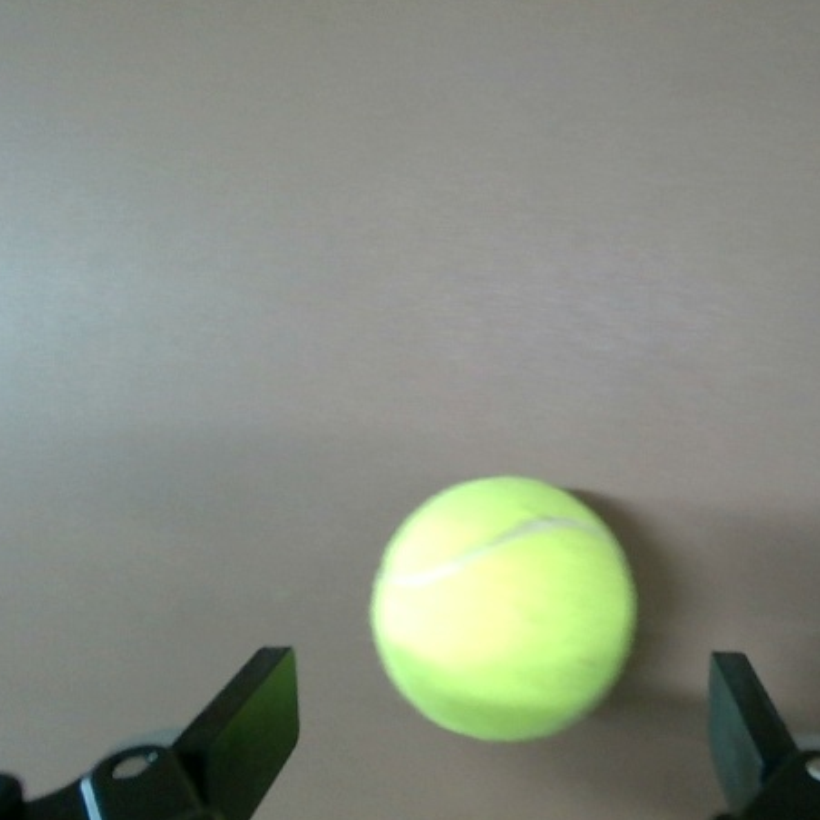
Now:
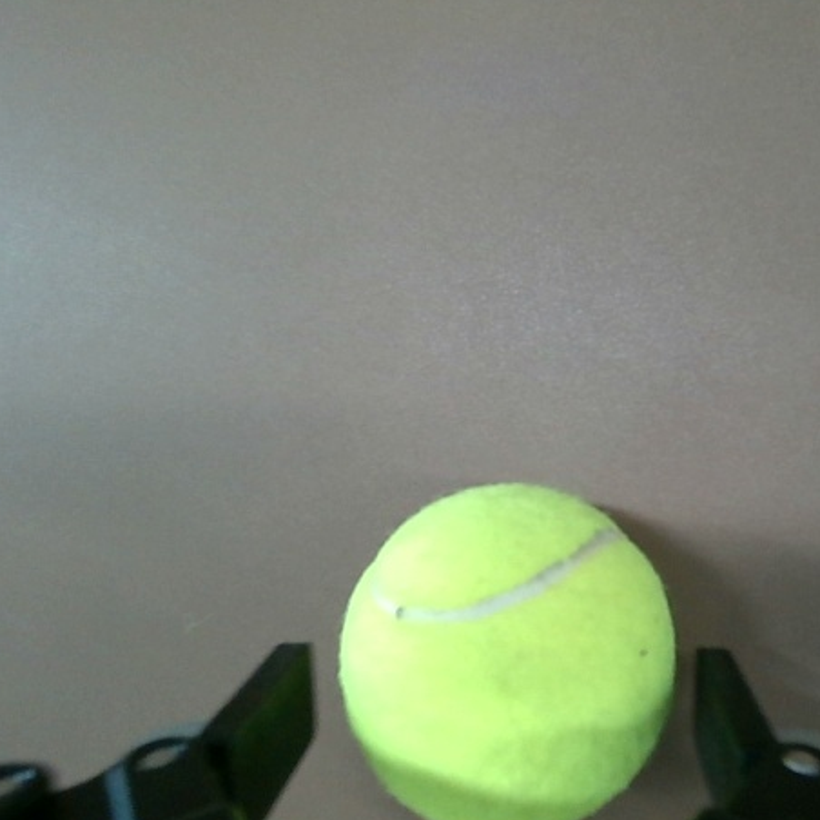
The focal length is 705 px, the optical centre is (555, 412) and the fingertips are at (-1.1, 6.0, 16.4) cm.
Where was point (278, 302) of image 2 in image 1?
[312, 323]
